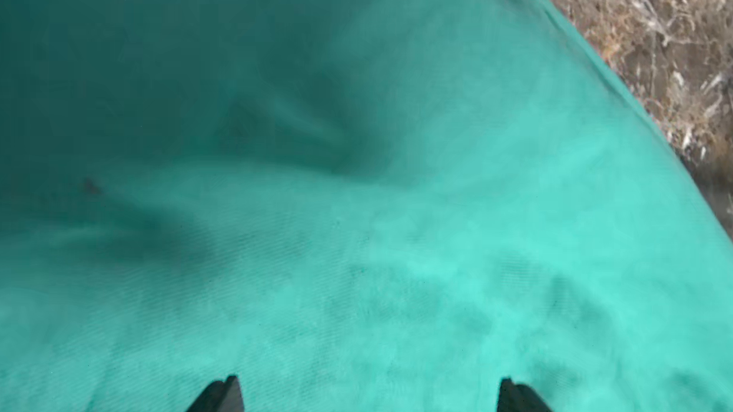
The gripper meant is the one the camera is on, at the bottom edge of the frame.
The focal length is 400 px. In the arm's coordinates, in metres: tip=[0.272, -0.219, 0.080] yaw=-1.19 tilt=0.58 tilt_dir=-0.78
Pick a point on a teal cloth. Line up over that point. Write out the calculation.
Teal cloth: pixel (138, 223)
Where the gripper would land: (307, 307)
Error right in the picture ≈ -0.045 m
Error up in the picture ≈ 0.034 m
Picture right, in the arm's axes = (cos(yaw), sin(yaw)) = (cos(-1.19), sin(-1.19)) = (0.372, -0.928)
Picture up, in the arm's axes = (-sin(yaw), cos(yaw)) = (0.928, 0.372)
Move = error right × picture right + error up × picture up = -0.045 × (0.372, -0.928) + 0.034 × (0.928, 0.372) = (0.015, 0.054) m
Target = tip + move = (0.272, -0.219) + (0.015, 0.054) = (0.287, -0.165) m
Distance to move = √(0.015² + 0.054²) = 0.056 m
Lined up to begin with (within 0.02 m)? 0.056 ≥ 0.02, so no
